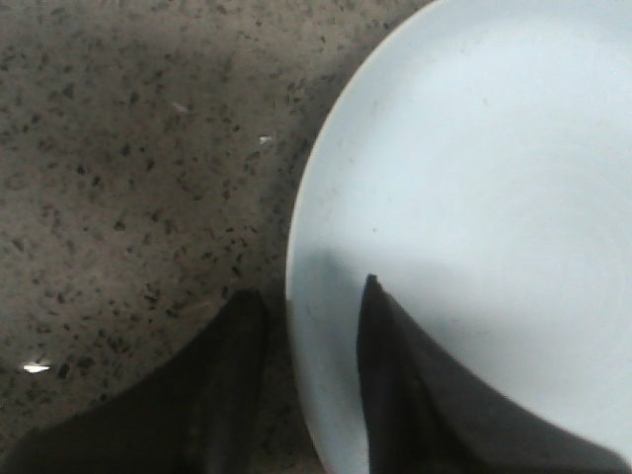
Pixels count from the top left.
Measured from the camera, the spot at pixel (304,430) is 13.7 cm away.
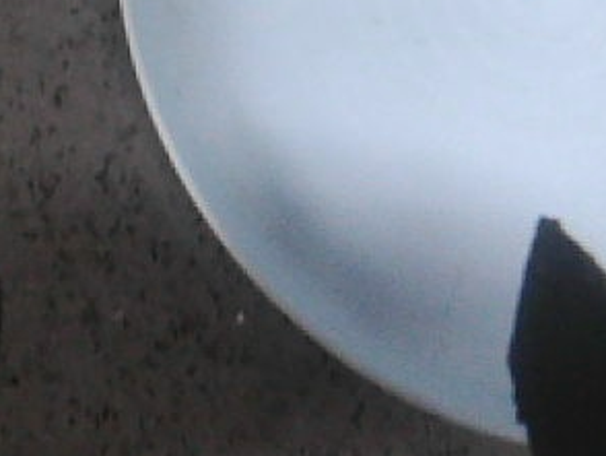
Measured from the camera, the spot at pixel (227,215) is 18.6 cm away.
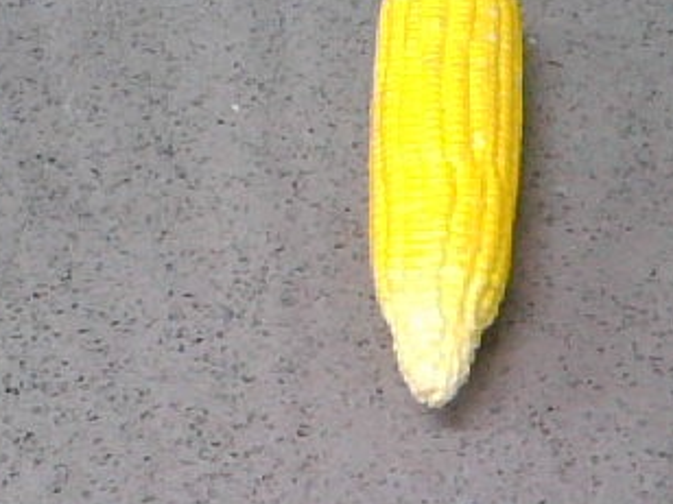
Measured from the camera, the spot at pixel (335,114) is 40.2 cm away.
